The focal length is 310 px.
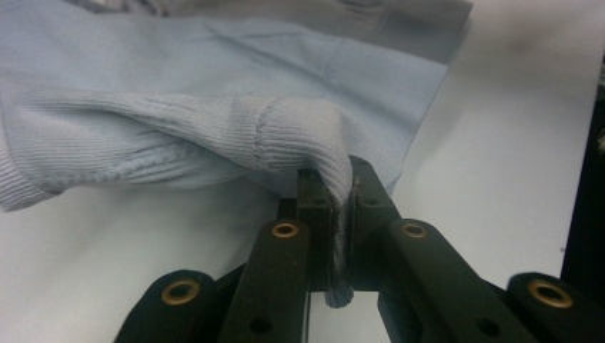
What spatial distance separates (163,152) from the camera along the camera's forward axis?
13.1 cm

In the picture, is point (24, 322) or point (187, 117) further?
point (24, 322)

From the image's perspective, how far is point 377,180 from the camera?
0.313 feet

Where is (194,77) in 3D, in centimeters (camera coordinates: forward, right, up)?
(22.2, -7.8, 6.8)

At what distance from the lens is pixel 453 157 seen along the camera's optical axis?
0.191m

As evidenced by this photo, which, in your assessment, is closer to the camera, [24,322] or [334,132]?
[334,132]

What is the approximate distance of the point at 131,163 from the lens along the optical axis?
0.127 meters

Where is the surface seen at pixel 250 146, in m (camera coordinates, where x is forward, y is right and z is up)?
(0.103, -0.017, 0.008)

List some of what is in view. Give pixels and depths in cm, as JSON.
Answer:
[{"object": "garment", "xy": [314, 135], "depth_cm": 9.6}]

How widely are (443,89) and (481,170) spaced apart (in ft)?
0.213

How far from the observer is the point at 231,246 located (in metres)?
0.170

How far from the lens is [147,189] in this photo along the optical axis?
0.187 metres

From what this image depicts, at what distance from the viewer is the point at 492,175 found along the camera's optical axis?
0.185 meters

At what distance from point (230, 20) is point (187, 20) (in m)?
0.035

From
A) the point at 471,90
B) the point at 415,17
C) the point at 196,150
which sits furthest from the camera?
the point at 415,17

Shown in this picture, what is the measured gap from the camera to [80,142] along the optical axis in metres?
0.122

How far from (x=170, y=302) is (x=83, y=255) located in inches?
5.93

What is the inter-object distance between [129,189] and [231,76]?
0.333 ft
